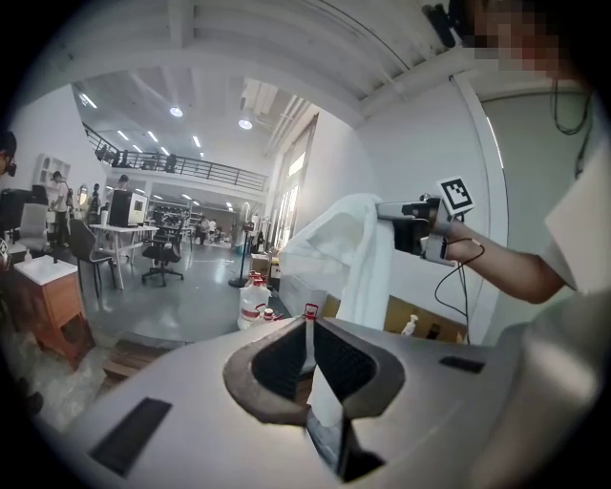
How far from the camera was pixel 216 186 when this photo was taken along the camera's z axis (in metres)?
5.508

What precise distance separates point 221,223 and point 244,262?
3154 millimetres

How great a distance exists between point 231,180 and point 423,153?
697.0 cm

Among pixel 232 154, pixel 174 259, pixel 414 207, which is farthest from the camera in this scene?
pixel 232 154

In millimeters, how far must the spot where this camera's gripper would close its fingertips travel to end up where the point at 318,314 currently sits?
1513

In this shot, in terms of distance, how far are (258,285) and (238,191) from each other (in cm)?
596.4

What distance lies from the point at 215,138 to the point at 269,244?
5.146 metres

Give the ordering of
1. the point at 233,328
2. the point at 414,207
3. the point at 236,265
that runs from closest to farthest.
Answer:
the point at 414,207
the point at 233,328
the point at 236,265

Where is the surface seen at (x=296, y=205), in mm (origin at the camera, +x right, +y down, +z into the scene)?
(-236, -864, 3211)

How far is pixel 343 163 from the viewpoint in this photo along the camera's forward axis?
5.174 feet

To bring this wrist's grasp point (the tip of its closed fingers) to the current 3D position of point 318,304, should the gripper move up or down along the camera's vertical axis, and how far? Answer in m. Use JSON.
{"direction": "down", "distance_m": 0.573}

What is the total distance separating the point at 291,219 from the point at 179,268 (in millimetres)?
2797

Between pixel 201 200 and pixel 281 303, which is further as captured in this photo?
pixel 201 200

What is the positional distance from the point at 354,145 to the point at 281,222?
327.2 centimetres

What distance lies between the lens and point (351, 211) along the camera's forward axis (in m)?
0.242

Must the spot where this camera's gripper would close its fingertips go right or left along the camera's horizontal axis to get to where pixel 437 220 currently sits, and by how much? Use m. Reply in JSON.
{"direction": "right", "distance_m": 0.208}

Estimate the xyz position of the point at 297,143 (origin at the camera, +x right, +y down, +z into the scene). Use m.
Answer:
(-0.343, -3.640, 4.630)

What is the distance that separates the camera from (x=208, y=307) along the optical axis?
4.903 ft

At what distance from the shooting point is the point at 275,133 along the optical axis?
4668 mm

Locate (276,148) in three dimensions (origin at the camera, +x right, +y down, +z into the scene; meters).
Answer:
(-1.350, -4.233, 5.661)

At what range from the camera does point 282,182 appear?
5.151 m

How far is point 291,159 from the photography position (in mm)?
4934

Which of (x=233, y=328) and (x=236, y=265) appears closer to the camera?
(x=233, y=328)

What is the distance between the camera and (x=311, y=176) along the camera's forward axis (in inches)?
90.14

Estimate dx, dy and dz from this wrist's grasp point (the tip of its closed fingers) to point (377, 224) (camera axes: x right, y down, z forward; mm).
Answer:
(120, -88, 136)

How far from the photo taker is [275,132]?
462.3cm

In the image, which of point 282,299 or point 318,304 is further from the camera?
point 282,299
